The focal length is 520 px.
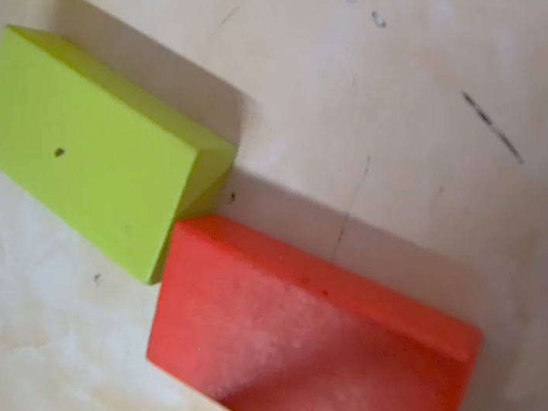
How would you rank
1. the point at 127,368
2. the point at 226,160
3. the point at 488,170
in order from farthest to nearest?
the point at 127,368, the point at 226,160, the point at 488,170

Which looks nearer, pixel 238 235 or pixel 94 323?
pixel 238 235

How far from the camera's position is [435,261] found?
0.311ft

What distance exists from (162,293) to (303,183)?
1.36 inches

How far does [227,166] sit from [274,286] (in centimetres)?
2.9

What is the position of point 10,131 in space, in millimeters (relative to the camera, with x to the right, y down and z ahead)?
(-60, -16, 122)

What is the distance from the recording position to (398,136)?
9.6 cm

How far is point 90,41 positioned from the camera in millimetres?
129

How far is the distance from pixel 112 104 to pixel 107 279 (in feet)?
0.149

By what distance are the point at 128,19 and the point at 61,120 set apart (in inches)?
1.08

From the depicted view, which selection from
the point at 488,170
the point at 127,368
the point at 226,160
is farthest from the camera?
the point at 127,368

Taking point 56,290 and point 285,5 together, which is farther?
point 56,290

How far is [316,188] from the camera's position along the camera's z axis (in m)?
0.104

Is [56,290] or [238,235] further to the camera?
[56,290]

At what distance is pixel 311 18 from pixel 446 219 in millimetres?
45

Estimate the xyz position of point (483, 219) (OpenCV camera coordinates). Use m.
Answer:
(0.037, 0.002, 0.090)

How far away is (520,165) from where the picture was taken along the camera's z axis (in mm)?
87

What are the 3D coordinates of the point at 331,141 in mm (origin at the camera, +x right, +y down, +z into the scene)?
(12, -12, 102)

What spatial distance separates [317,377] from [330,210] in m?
0.030

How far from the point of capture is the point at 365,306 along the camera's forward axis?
0.292 feet

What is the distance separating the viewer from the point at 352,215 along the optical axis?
10.2 centimetres

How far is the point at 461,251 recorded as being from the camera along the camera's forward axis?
0.093 m

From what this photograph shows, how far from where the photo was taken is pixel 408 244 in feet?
0.319
